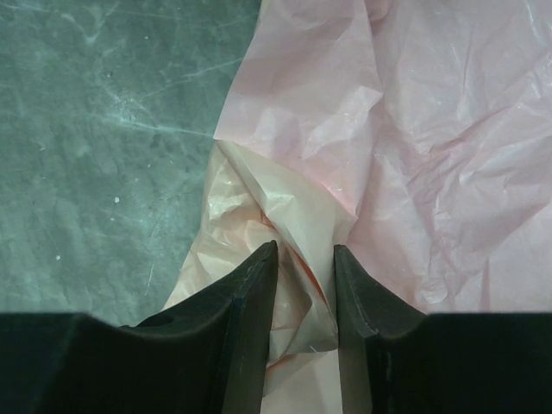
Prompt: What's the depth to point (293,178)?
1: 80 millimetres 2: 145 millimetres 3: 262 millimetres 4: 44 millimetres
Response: 2: 145 millimetres

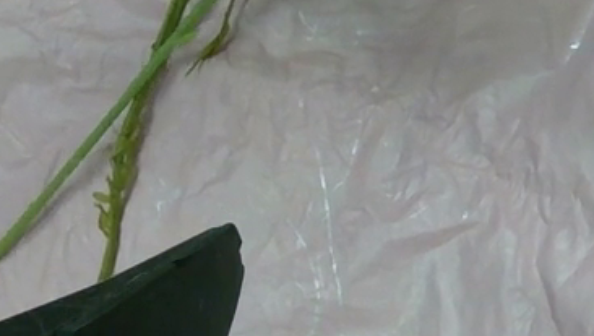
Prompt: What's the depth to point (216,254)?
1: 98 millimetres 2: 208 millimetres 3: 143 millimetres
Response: 3: 143 millimetres

